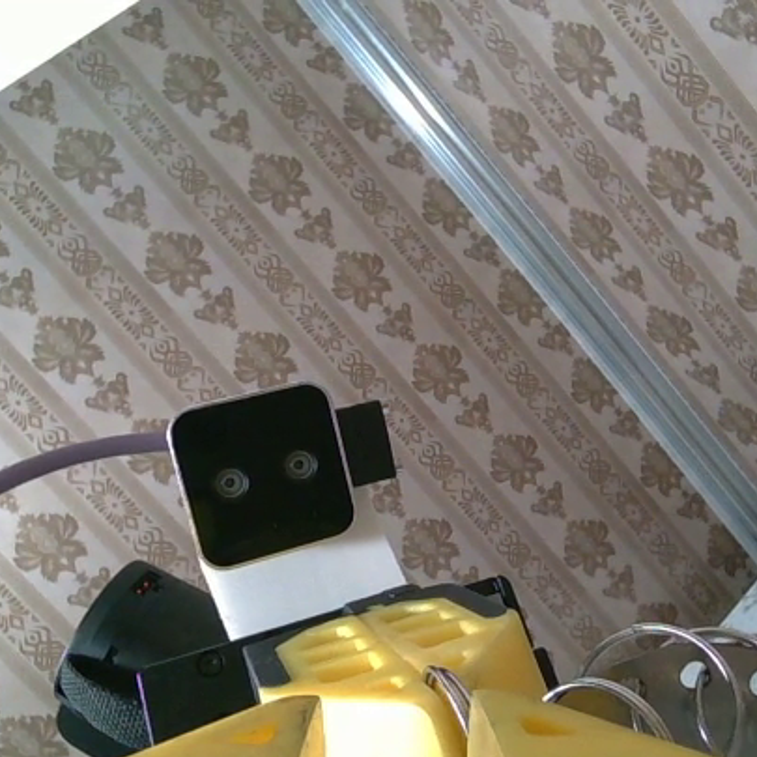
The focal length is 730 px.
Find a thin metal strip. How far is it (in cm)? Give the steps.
Location: (385, 55)
Opposite edges: (531, 285), (568, 254)
Apparent size = √((568 − 531)² + (285 − 254)²) = 48 px
Physical size ≈ 5.4 cm
Distance = focal length × physical size ÷ apparent size = 730 × 5.4 ÷ 48 = 82.1 cm
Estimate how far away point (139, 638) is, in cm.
24.6
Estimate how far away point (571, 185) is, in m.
0.755
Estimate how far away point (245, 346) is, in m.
0.776
